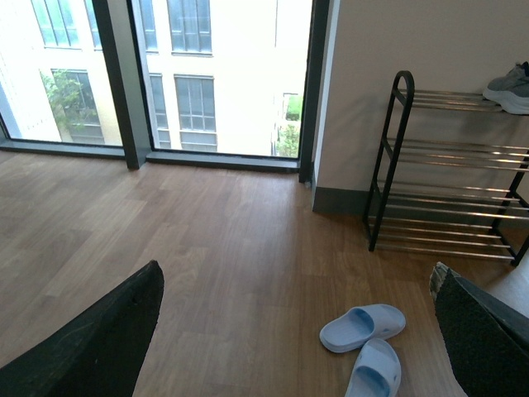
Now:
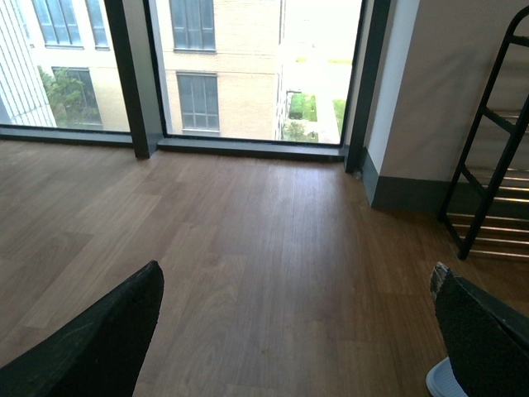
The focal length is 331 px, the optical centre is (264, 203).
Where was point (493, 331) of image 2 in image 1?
on the gripper
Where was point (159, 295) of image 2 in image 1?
on the gripper
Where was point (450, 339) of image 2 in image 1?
on the gripper
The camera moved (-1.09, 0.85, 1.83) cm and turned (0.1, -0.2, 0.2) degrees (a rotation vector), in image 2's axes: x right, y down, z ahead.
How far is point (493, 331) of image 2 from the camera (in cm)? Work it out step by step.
Match in image 1: it moves with the camera, so can't triangulate
Depth: about 7.5 cm
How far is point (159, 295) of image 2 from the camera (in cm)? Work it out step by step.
Match in image 1: it moves with the camera, so can't triangulate
Depth: about 9.7 cm
